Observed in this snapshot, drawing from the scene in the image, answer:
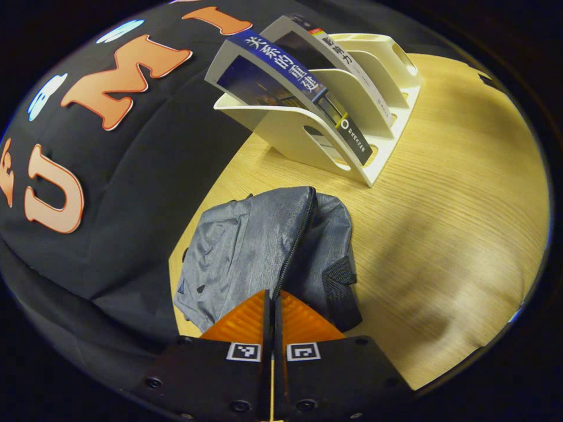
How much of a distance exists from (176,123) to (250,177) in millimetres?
304

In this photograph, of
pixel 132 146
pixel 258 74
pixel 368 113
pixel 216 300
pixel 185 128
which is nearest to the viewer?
pixel 258 74

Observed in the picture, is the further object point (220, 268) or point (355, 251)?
point (220, 268)

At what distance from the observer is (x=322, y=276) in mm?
178

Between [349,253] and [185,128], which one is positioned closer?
[349,253]

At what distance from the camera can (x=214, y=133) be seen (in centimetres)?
52.7

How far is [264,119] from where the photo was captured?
0.20 meters

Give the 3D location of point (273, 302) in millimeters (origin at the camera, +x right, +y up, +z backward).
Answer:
(-4, -72, -115)

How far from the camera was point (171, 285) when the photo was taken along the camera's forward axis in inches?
20.39

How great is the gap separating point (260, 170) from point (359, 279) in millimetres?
343

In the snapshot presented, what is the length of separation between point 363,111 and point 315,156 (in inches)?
3.99

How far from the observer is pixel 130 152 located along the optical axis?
1.268 ft

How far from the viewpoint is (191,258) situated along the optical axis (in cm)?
38.3

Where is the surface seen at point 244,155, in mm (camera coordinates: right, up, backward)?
(-112, 194, -545)

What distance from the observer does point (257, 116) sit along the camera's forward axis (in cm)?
20.3

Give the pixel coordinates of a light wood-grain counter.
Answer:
(457, 193)

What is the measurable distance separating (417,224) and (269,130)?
0.23 meters

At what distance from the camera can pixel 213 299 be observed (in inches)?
10.14
